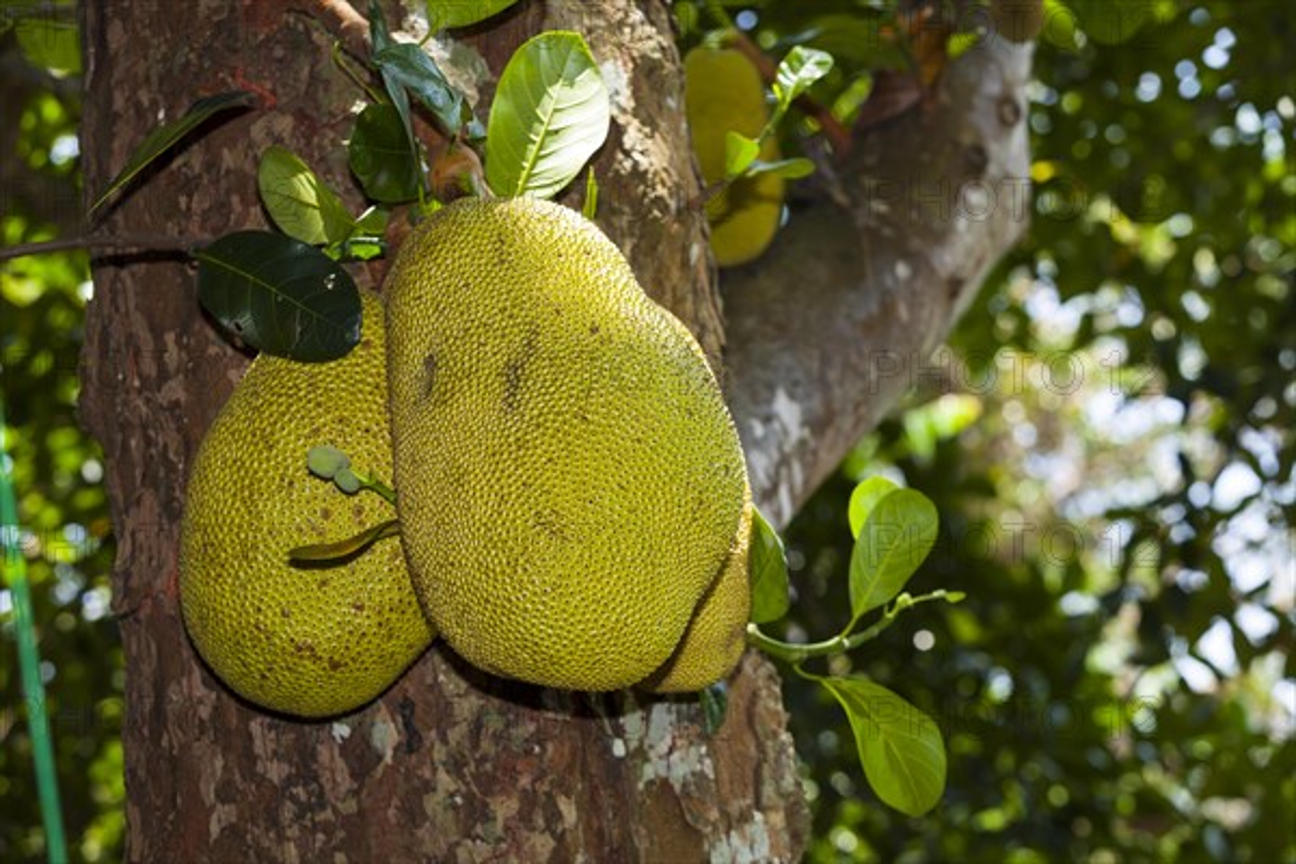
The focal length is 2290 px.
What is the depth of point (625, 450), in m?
1.39
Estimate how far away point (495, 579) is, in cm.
138.5
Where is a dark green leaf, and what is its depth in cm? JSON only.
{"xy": [279, 297], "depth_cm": 155.1}
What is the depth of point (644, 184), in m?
1.77
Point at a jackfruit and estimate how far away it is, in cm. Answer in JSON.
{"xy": [551, 450], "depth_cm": 138.9}
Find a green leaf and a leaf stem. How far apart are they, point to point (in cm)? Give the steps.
Green leaf: pixel (545, 117), depth ≈ 161.4 cm
Leaf stem: pixel (843, 638), depth ≈ 175.9 cm
Gap across the image ≈ 44.1 cm
Depth gap = 175.9 - 161.4 = 14.5 cm
Distance = sqrt(gap across the image^2 + depth gap^2) = sqrt(44.1^2 + 14.5^2) = 46.4 cm
